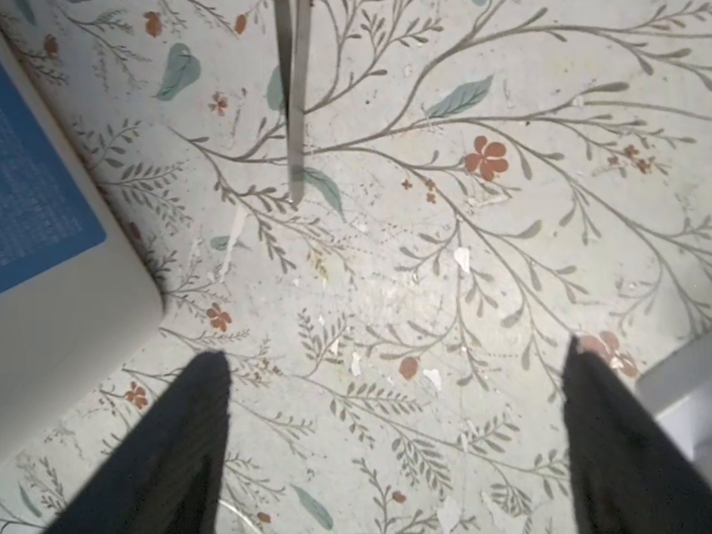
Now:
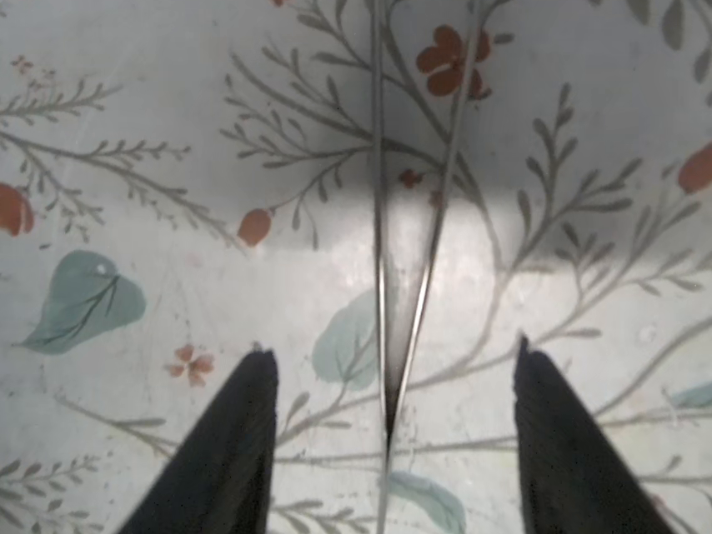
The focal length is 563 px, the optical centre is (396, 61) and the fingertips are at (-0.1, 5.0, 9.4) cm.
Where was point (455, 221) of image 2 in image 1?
[316, 12]
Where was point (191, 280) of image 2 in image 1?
[217, 55]
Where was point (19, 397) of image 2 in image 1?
[153, 127]
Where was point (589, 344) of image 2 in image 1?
[383, 79]
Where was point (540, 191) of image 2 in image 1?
out of view
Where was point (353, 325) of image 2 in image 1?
[280, 75]
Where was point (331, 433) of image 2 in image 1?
[276, 142]
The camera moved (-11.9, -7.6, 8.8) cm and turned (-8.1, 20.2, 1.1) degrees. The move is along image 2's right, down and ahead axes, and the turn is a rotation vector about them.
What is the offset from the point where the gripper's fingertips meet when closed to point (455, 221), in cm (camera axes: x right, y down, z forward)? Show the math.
Same point in image 1: (316, 12)
Lens distortion: small
With the camera's turn undone = (316, 12) rotated by (8.1, -20.2, -1.1) degrees = (86, -78)
Disparity in x = 86 - 455 = -369 px
Pixels from centre = 86 - 396 = -310 px
Depth = (focal length * move right - pixels from centre * move ahead) / disparity = (563 * (-11.9) - (-310) * 8.8) / (-369) = (-6699.7 - (-2728)) / (-369) = -3971.7 / (-369) = 10.8 cm
Right of the camera ~ 1.1 cm
Down from the camera ~ 2.9 cm
Offset = (right, down, depth) - fingertips = (1.1, 2.9, 10.8) - (-0.1, 5.0, 9.4) = (1.2, -2.1, 1.4) cm
Between the fingers? no
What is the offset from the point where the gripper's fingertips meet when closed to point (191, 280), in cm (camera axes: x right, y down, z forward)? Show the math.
Same point in image 1: (217, 55)
Lens distortion: small
With the camera's turn undone = (217, 55) rotated by (8.1, -20.2, -1.1) degrees = (-47, -29)
Disparity in y = -29 - 280 = -309 px
Pixels from centre = -29 - 61 = -90 px
Depth = (focal length * move down - pixels from centre * move ahead) / disparity = (563 * (-7.6) - (-90) * 8.8) / (-309) = (-4278.8 - (-792)) / (-309) = -3486.8 / (-309) = 11.3 cm
Right of the camera ~ -4.1 cm
Down from the camera ~ 4.1 cm
Offset = (right, down, depth) - fingertips = (-4.1, 4.1, 11.3) - (-0.1, 5.0, 9.4) = (-4.0, -0.9, 1.9) cm
Between the fingers? no
